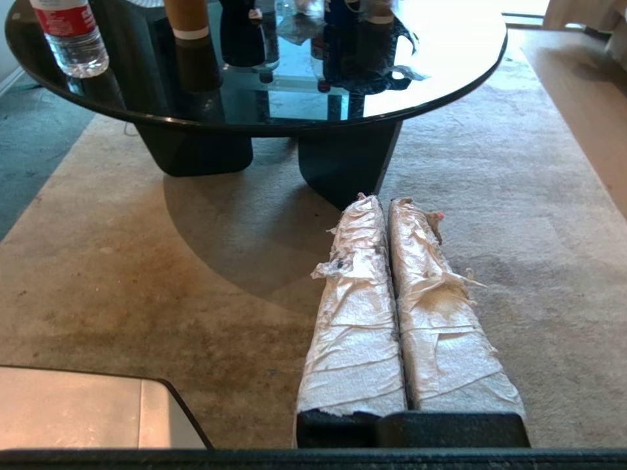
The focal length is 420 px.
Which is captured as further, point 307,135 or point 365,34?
point 365,34

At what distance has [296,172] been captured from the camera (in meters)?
1.14

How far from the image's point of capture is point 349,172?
3.076 feet

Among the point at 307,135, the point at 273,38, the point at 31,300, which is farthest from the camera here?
the point at 31,300

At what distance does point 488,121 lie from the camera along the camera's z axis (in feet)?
4.32

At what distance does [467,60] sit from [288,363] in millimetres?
620

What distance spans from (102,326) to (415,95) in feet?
2.33

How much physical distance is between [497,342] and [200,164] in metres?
0.82

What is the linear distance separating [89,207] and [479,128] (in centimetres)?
111.8

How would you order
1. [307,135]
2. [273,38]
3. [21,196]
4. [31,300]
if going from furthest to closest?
[21,196]
[31,300]
[273,38]
[307,135]

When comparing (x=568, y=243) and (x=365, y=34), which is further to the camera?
(x=568, y=243)

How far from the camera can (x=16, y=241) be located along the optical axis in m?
0.99

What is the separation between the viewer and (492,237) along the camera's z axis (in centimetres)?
98.5

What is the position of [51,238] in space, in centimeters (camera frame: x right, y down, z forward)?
(-58.5, 0.8, 99.8)

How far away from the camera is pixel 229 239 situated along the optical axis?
986 mm

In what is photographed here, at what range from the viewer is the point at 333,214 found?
103.3 centimetres

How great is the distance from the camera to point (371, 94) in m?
0.61

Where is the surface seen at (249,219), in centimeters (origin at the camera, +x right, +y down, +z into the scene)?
(-14.8, -3.6, 102.8)

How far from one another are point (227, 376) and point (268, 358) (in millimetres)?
77

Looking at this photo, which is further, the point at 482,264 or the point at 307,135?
the point at 482,264

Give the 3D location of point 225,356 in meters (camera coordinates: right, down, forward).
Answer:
(-0.161, 0.226, 0.796)

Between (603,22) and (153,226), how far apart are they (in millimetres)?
1927

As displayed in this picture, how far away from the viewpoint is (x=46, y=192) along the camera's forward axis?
1.10 meters
